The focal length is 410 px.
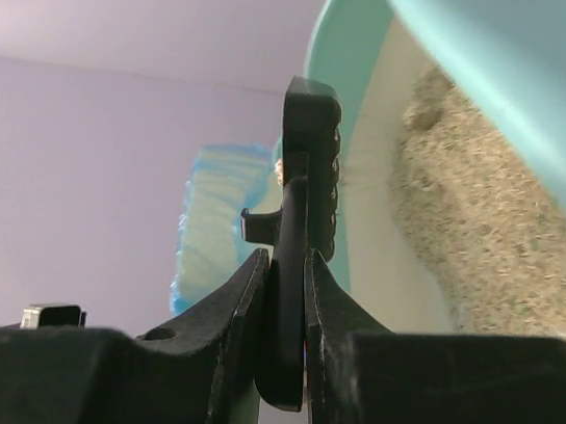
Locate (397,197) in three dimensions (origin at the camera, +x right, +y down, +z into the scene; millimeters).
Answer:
(131, -16, 461)

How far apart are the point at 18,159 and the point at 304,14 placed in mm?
628

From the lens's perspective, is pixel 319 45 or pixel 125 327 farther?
pixel 125 327

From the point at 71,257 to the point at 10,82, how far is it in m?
0.40

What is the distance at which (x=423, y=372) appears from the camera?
3.2 centimetres

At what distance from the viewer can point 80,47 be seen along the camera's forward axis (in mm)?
834

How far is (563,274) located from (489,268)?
72 mm

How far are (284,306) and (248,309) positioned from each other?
2.8 centimetres

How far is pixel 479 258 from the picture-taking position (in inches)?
13.05

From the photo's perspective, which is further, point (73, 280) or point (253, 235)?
point (73, 280)

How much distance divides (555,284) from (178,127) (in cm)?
79.7

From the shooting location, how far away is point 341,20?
0.35 m

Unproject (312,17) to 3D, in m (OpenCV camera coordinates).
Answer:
(0.053, -0.346, 0.714)

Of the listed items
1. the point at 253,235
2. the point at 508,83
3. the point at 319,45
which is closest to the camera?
the point at 508,83

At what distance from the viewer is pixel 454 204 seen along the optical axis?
1.230 feet

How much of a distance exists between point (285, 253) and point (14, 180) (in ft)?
2.84

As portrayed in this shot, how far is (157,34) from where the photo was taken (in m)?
0.79

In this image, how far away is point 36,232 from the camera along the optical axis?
80.1 cm

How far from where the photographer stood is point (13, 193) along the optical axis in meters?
0.81

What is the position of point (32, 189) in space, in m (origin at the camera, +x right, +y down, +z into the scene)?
(-0.492, -0.044, 0.820)

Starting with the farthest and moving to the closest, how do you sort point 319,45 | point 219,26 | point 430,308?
point 219,26 → point 430,308 → point 319,45

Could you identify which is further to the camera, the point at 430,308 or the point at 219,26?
the point at 219,26

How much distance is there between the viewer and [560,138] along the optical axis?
116 millimetres
